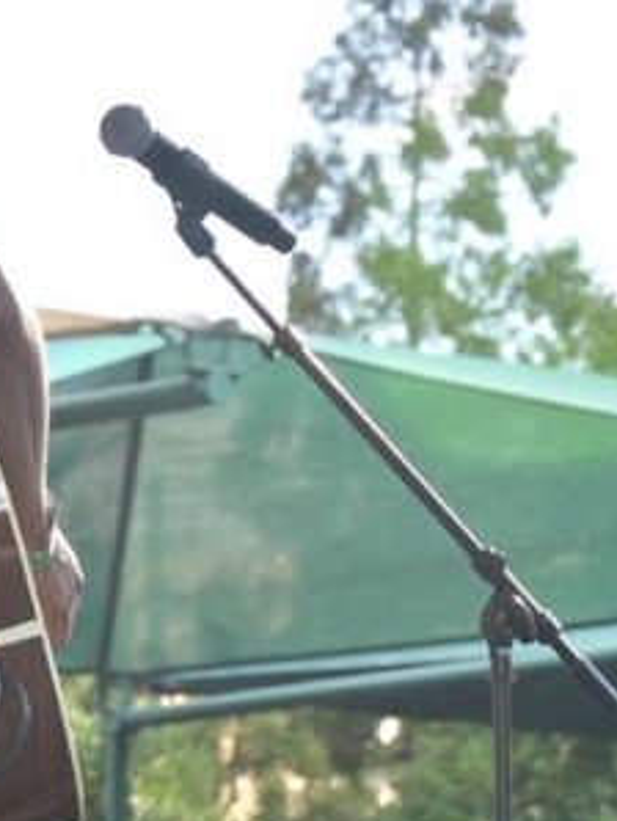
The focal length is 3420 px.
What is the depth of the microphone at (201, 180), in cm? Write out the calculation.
Opposite edges: (107, 110), (288, 254)
Real size across the line of sight: about 26.3 cm
Apparent size = sqrt((288 - 107)^2 + (254 - 110)^2) = 231 px
Distance from the camera = focal length * real size / apparent size = 3420 * 26.3 / 231 = 389.4 cm
